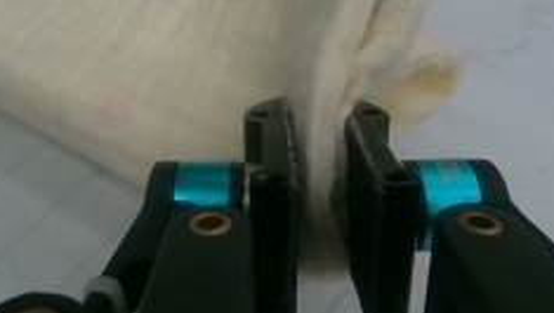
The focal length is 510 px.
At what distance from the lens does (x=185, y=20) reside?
0.569ft

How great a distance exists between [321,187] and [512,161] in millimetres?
91

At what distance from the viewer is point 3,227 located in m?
0.14

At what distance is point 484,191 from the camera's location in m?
0.08

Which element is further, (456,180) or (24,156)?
(24,156)

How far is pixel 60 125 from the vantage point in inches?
6.00

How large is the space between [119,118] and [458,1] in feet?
0.46

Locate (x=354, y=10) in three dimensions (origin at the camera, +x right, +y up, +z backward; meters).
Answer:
(0.020, 0.037, -0.129)

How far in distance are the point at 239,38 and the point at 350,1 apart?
4.9 centimetres

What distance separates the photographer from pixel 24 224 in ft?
0.47

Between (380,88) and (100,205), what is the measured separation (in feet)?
0.29

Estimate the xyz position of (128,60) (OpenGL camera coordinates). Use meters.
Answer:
(-0.048, 0.031, -0.163)

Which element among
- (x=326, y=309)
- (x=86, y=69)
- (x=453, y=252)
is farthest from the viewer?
(x=86, y=69)

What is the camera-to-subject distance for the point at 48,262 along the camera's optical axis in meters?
0.14

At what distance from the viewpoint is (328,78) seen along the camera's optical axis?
0.12 meters

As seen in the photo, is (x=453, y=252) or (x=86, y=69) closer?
(x=453, y=252)

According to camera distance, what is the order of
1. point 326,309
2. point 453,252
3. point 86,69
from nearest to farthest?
point 453,252
point 326,309
point 86,69

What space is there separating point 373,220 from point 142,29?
120 mm

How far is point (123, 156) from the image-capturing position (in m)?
0.14

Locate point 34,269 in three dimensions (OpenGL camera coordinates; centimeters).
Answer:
(-6.6, -3.1, -13.8)

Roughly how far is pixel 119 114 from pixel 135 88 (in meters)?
0.01

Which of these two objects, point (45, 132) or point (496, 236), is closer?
point (496, 236)

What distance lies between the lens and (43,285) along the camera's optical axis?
136 millimetres
